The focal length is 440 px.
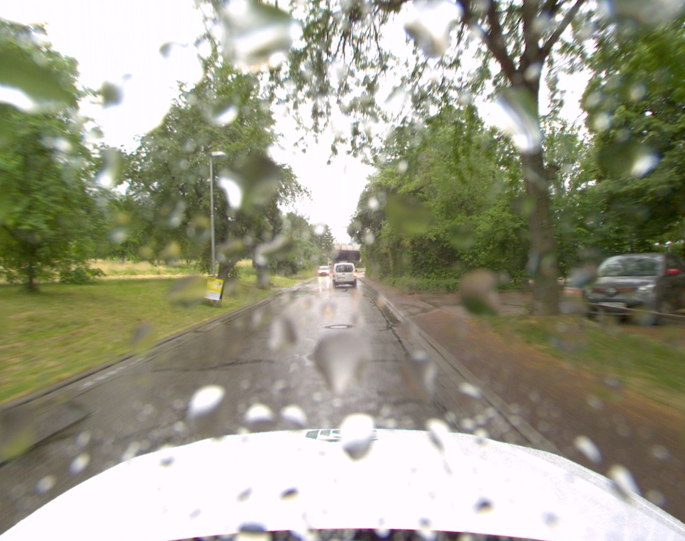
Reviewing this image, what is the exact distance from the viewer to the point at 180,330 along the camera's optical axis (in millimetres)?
11137

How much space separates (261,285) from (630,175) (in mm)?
22151

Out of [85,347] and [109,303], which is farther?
[109,303]

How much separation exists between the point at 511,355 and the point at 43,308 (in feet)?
33.7

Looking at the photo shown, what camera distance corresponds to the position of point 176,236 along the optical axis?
26.5 meters

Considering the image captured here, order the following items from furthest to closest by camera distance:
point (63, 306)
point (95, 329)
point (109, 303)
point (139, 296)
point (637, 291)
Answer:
1. point (139, 296)
2. point (109, 303)
3. point (63, 306)
4. point (95, 329)
5. point (637, 291)

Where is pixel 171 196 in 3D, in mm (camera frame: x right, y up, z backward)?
(-9372, 4003, -23510)

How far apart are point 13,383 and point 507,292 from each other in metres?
17.8

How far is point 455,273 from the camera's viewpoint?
21.9 metres

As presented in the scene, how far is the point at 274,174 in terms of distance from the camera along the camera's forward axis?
22636mm

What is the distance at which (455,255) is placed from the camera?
22.2m

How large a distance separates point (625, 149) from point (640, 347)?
18636mm

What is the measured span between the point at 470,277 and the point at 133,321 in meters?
15.7

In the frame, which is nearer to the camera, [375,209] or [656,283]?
[656,283]

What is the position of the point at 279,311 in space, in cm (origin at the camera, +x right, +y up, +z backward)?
(-222, -140, -1514)

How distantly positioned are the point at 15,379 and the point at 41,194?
6.21 m

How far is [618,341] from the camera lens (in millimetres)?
7039

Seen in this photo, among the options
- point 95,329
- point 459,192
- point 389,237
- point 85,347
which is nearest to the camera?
point 85,347

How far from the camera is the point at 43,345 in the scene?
26.6 ft

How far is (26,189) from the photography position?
1077cm

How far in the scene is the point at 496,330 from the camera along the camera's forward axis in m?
9.18

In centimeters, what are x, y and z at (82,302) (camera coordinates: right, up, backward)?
(-729, -89, -1208)

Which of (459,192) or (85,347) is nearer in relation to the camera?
(85,347)
